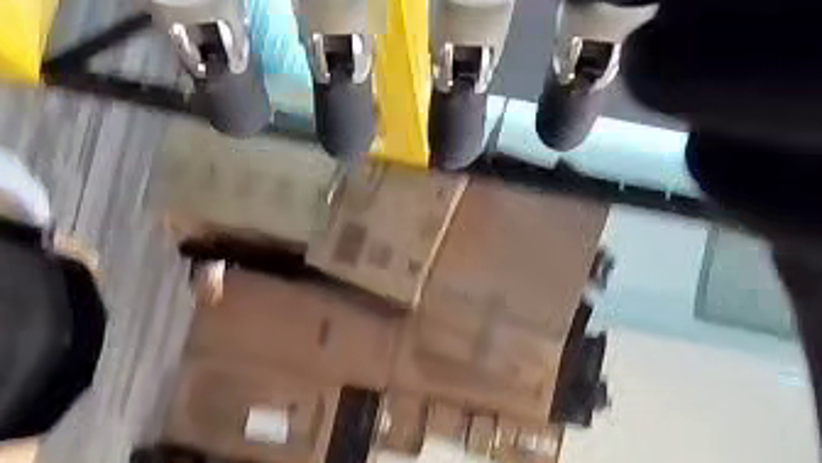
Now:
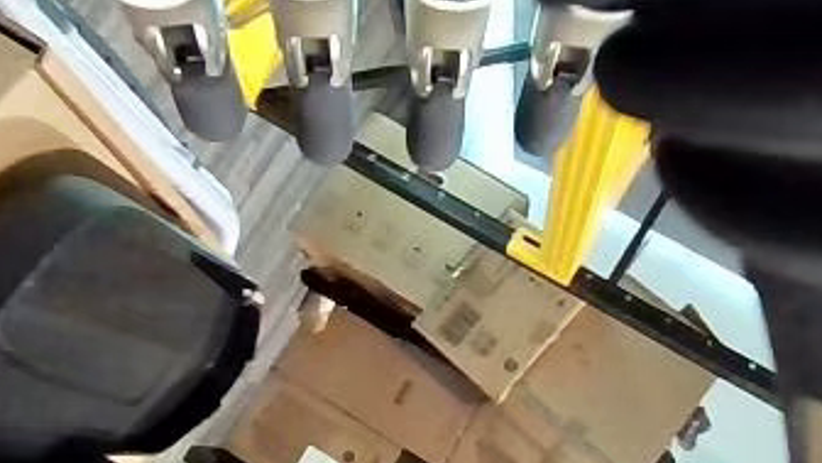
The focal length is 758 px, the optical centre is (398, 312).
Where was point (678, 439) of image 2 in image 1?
[590, 283]
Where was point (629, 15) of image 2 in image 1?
on the gripper
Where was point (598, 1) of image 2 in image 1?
on the gripper
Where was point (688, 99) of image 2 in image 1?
on the gripper
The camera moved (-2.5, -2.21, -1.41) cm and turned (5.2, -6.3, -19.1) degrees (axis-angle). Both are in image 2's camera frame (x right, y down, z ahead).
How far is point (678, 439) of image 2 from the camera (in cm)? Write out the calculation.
Match in image 1: (590, 283)
Lens distortion: small
With the camera's turn undone = (590, 283) rotated by (-5.2, 6.3, 19.1) degrees = (668, 432)
Parallax in x = 668 − 678 = -10 px
Pixels from centre = 668 − 398 = 270 px
Depth = (focal length × move right − pixels from centre × move ahead) / parallax = (758 × (-2.5) − 270 × (-1.41)) / (-10) = (-1895 − (-380.7)) / (-10) = -1514.3 / (-10) = 151.4 cm
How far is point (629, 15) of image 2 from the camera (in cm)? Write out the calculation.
Match in image 1: it moves with the camera, so can't triangulate
Depth by eye ≈ 6.6 cm
